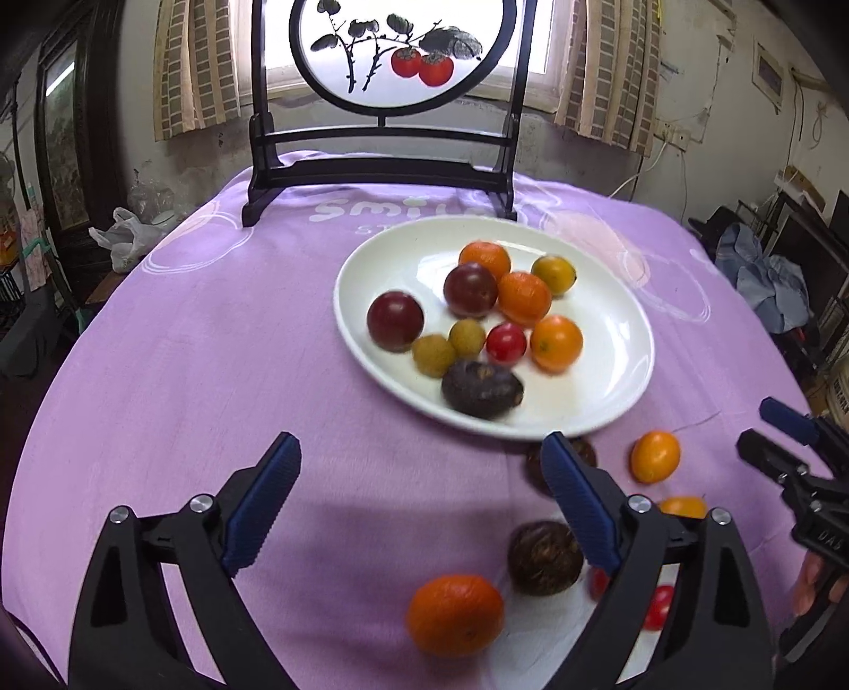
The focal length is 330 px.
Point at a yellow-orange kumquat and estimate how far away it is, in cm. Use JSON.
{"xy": [555, 274], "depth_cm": 26.1}
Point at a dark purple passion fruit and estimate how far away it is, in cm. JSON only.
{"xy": [483, 390], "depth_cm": 17.2}
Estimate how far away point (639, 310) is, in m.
0.24
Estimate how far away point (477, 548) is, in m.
0.14
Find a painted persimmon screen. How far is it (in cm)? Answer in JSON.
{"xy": [382, 96], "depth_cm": 31.7}
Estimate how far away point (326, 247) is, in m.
0.32
